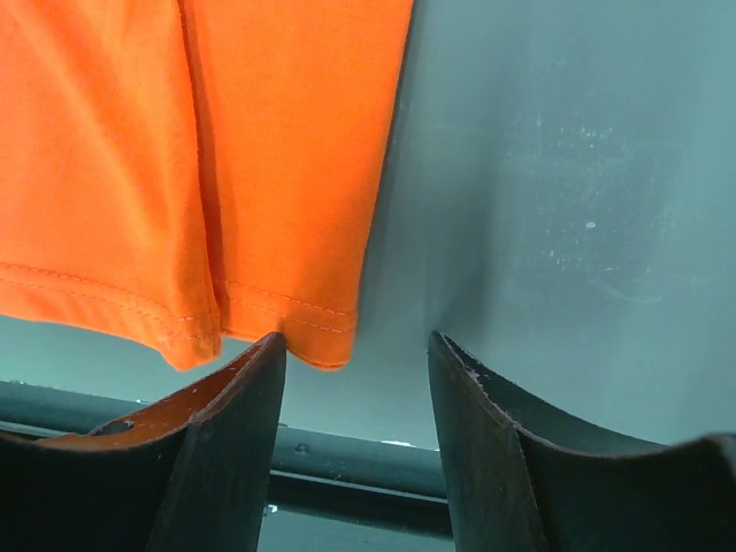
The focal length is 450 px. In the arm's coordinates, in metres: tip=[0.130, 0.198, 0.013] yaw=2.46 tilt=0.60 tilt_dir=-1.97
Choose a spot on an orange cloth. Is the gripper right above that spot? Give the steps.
Orange cloth: at (192, 144)
Going straight down, the gripper lands at: (357, 338)
Error right in the image: about -0.050 m
Error up in the image: about 0.062 m
Image right, in the arm's axes = (cos(yaw), sin(yaw)) = (cos(2.46), sin(2.46)) = (-0.777, 0.630)
Image up, in the arm's axes = (-sin(yaw), cos(yaw)) = (-0.630, -0.777)
Move = error right * image right + error up * image up = -0.050 * (-0.777, 0.630) + 0.062 * (-0.630, -0.777) = (0.000, -0.080) m
Target = tip + move = (0.130, 0.198) + (0.000, -0.080) = (0.130, 0.118) m
Distance to move = sqrt(0.000^2 + (-0.080)^2) = 0.080 m
Lined up (within 0.02 m)? 0.080 >= 0.02, so no
